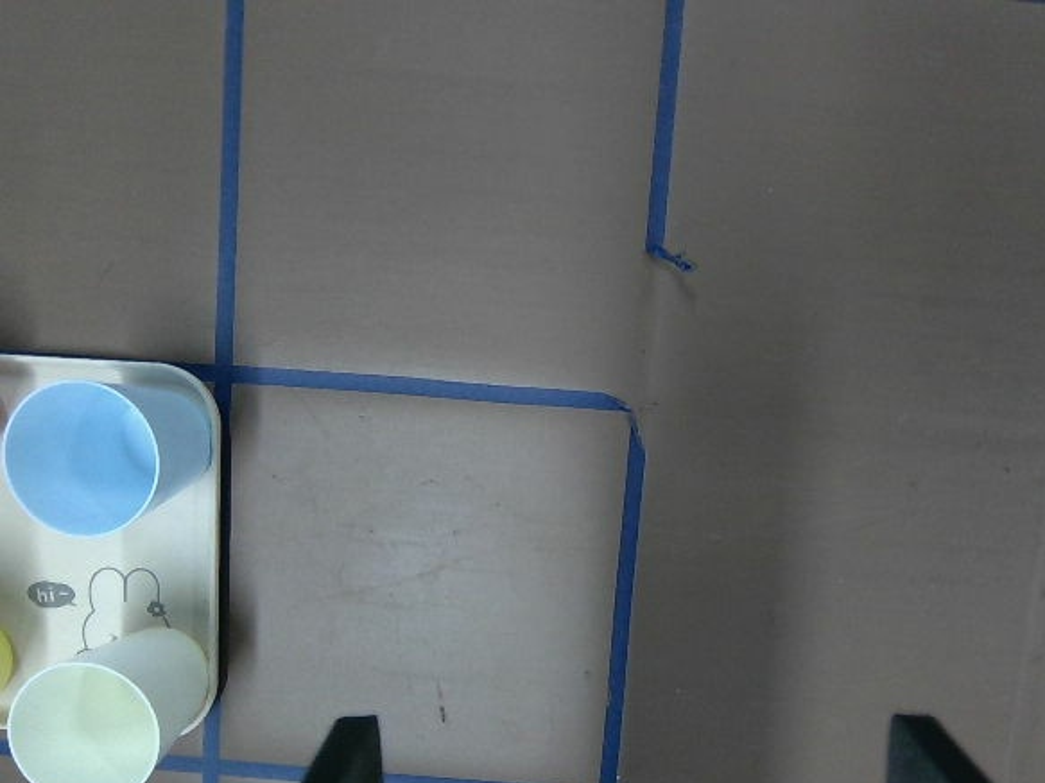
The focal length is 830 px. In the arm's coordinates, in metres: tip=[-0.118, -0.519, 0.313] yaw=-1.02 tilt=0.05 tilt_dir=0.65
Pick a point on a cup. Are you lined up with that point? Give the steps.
Cup: at (97, 717)
Spot straight below the gripper: (607, 498)
Error right in the picture ≈ -0.293 m
Error up in the picture ≈ -0.117 m
Picture right, in the arm's axes = (cos(yaw), sin(yaw)) = (cos(-1.02), sin(-1.02)) = (0.523, -0.852)
Picture up, in the arm's axes = (-sin(yaw), cos(yaw)) = (0.852, 0.523)
Move = error right * picture right + error up * picture up = -0.293 * (0.523, -0.852) + (-0.117) * (0.852, 0.523) = (-0.253, 0.188) m
New position = tip + move = (-0.118, -0.519) + (-0.253, 0.188) = (-0.371, -0.331) m
Distance to move = sqrt((-0.253)^2 + 0.188^2) = 0.315 m
Lined up (within 0.02 m)? 0.315 >= 0.02, so no
